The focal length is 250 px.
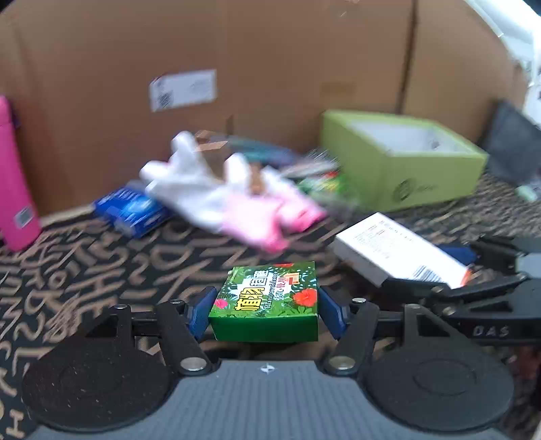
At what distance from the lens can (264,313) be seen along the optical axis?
0.118 meters

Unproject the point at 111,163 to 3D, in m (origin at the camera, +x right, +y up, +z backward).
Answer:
(-0.203, 0.084, -0.271)

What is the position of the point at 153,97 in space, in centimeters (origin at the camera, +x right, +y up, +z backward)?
(-14.0, 15.8, -24.9)

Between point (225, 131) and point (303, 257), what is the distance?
200 millimetres

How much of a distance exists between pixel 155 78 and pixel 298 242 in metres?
0.252

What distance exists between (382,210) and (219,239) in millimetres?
199

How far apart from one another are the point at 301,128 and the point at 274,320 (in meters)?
0.313

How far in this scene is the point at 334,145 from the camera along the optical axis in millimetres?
346

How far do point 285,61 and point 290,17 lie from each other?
0.067 meters

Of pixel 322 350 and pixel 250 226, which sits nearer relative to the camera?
pixel 322 350

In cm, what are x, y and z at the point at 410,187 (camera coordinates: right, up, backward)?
(18.0, 5.2, -28.2)

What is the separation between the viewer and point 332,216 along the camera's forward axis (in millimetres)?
278

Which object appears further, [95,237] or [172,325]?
[95,237]

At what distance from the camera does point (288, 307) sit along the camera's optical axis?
0.119 meters

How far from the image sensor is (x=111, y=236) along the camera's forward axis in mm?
234

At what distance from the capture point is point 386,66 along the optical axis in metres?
0.330

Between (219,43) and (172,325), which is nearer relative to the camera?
(172,325)

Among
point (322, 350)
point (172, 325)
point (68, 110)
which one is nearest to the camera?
point (172, 325)

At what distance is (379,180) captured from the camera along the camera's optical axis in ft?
0.884

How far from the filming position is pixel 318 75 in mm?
313

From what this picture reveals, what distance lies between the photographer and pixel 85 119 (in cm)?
22.3

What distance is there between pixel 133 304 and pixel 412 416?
0.198 meters

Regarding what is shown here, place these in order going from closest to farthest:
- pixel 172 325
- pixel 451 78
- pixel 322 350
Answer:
pixel 172 325
pixel 322 350
pixel 451 78
